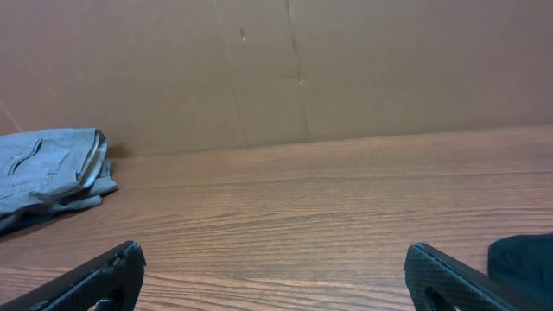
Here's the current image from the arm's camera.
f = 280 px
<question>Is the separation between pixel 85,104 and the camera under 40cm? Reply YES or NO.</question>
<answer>NO</answer>
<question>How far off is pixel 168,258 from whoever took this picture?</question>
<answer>roughly 38cm</answer>
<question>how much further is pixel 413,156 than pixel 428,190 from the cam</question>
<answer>roughly 9cm</answer>
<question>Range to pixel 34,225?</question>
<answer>roughly 52cm</answer>
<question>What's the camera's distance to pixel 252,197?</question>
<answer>roughly 48cm</answer>
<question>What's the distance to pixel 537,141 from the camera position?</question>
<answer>roughly 47cm</answer>
